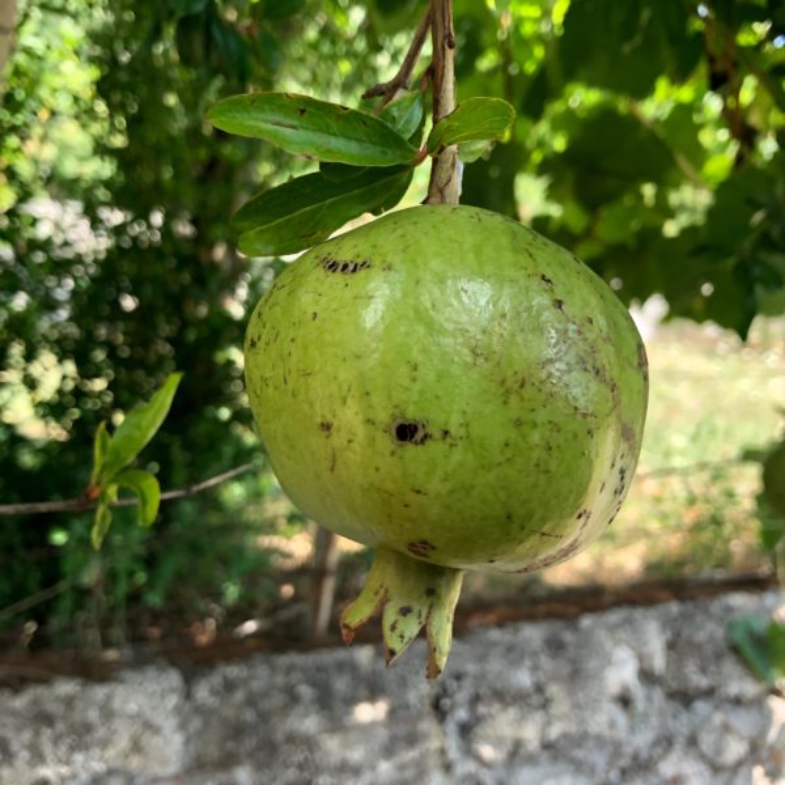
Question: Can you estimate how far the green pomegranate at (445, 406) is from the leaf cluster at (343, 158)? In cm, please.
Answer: Just about 6.3 cm.

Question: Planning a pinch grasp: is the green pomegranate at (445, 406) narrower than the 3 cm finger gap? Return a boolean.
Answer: False

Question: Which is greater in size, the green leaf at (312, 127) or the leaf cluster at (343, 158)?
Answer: The leaf cluster is the bigger object.

